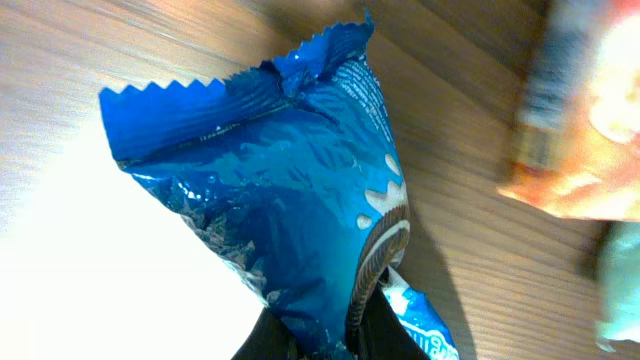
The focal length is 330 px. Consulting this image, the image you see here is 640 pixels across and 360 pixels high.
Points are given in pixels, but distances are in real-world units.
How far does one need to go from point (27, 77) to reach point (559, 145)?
0.158 meters

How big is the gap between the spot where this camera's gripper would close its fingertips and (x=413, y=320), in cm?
4.5

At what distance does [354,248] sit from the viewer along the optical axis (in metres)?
0.069

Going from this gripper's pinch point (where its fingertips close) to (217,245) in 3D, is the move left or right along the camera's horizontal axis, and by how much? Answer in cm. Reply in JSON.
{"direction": "left", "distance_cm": 1.9}

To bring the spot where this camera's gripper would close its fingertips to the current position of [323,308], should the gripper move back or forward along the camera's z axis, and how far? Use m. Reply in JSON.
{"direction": "back", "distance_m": 0.029}

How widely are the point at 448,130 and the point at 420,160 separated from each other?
0.014m

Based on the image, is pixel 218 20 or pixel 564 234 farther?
pixel 564 234

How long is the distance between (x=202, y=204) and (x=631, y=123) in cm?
11.6

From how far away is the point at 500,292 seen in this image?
0.141m

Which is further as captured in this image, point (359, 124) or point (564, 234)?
point (564, 234)

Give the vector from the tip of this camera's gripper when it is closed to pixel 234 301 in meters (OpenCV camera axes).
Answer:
(-0.031, 0.012, 0.028)

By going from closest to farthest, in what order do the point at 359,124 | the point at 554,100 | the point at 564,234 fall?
the point at 359,124
the point at 554,100
the point at 564,234

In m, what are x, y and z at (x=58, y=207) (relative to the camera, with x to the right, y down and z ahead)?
(-0.083, 0.009, 0.103)

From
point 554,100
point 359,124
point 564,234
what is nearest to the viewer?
point 359,124

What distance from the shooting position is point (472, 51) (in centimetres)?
10.6

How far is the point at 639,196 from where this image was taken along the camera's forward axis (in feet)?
0.327

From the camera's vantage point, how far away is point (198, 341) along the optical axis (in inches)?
4.98

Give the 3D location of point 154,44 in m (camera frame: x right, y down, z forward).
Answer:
(-0.047, -0.039, 0.093)

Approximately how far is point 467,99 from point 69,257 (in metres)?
0.146

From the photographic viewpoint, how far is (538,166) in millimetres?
107

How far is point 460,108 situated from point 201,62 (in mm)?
86

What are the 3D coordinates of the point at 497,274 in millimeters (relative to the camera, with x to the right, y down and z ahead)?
(77, 41, 137)

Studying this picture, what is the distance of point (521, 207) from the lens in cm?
12.8

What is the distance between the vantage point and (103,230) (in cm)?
10.8

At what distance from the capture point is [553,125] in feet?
0.329

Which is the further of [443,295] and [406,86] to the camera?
[443,295]

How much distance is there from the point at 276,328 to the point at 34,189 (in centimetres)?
9.2
